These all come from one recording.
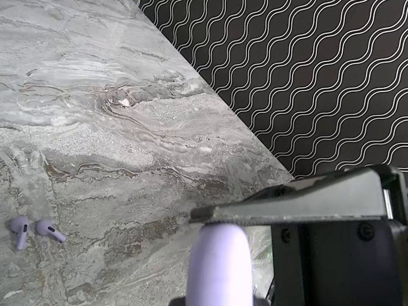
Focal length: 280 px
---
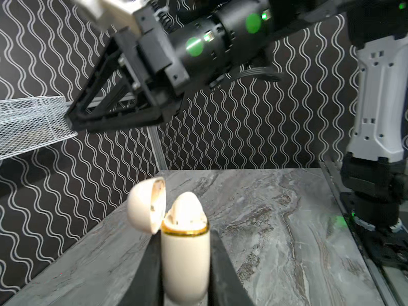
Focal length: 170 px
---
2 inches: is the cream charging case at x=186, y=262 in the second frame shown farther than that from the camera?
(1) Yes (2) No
(1) Yes
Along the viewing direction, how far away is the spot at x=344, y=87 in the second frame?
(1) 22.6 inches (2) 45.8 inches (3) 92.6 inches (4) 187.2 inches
(1) 22.6 inches
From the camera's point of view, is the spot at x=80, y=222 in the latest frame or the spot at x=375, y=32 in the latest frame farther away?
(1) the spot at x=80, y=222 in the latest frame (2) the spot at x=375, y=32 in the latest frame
(1) the spot at x=80, y=222 in the latest frame
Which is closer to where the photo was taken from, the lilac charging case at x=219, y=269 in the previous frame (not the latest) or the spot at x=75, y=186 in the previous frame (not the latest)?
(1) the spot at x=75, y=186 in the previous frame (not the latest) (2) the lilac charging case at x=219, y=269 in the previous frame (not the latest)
(2) the lilac charging case at x=219, y=269 in the previous frame (not the latest)
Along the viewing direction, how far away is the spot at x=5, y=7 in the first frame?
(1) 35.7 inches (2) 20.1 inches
(2) 20.1 inches
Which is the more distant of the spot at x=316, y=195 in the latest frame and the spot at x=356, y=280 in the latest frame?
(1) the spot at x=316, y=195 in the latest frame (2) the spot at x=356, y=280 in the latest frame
(1) the spot at x=316, y=195 in the latest frame
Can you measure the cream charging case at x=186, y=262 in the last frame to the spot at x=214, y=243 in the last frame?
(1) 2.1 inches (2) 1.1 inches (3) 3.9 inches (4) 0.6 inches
(4) 0.6 inches
